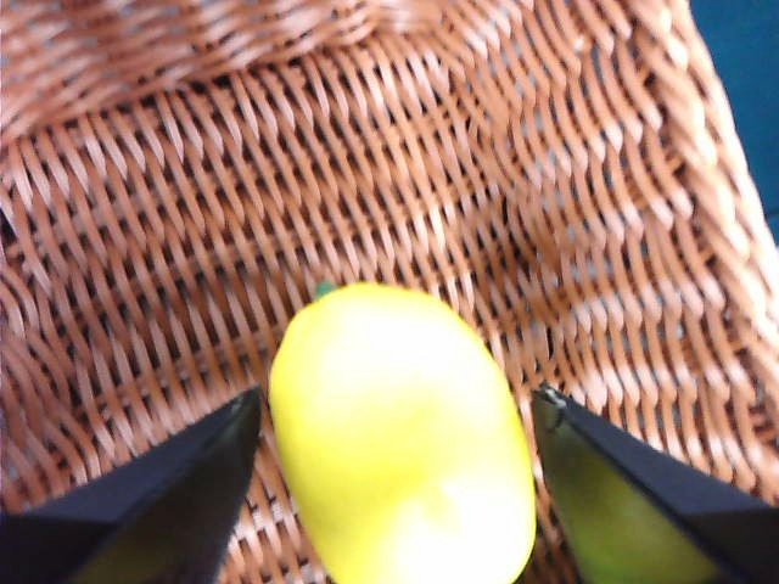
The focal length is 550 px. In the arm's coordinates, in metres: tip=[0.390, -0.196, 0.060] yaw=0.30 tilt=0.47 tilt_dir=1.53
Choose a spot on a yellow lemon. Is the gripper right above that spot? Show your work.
Yellow lemon: pixel (402, 439)
Spot straight below the gripper: (403, 425)
Error right in the picture ≈ -0.003 m
Error up in the picture ≈ -0.001 m
Picture right, in the arm's axes = (cos(yaw), sin(yaw)) = (cos(0.30), sin(0.30)) = (0.955, 0.296)
Picture up, in the arm's axes = (-sin(yaw), cos(yaw)) = (-0.296, 0.955)
Move = error right · picture right + error up · picture up = -0.003 · (0.955, 0.296) + (-0.001) · (-0.296, 0.955) = (-0.003, -0.002) m
Target = tip + move = (0.390, -0.196) + (-0.003, -0.002) = (0.387, -0.198) m
Length of the move = √((-0.003)² + (-0.002)²) = 0.004 m
Lined up (within 0.02 m)? 0.004 < 0.02, so yes
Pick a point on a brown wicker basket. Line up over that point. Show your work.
Brown wicker basket: pixel (364, 181)
Spot straight below the gripper: (403, 425)
Error right in the picture ≈ -0.004 m
Error up in the picture ≈ 0.067 m
Picture right, in the arm's axes = (cos(yaw), sin(yaw)) = (cos(0.30), sin(0.30)) = (0.955, 0.296)
Picture up, in the arm's axes = (-sin(yaw), cos(yaw)) = (-0.296, 0.955)
Move = error right · picture right + error up · picture up = -0.004 · (0.955, 0.296) + 0.067 · (-0.296, 0.955) = (-0.024, 0.063) m
Target = tip + move = (0.390, -0.196) + (-0.024, 0.063) = (0.366, -0.133) m
Length of the move = √((-0.024)² + 0.063²) = 0.067 m
Lined up to begin with (within 0.02 m)? 0.067 ≥ 0.02, so no
